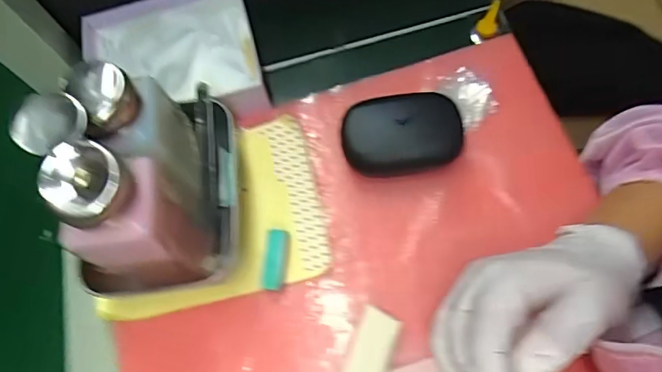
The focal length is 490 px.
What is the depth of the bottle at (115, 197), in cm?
28.5
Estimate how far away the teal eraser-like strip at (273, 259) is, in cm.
33.2
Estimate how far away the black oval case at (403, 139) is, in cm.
34.8
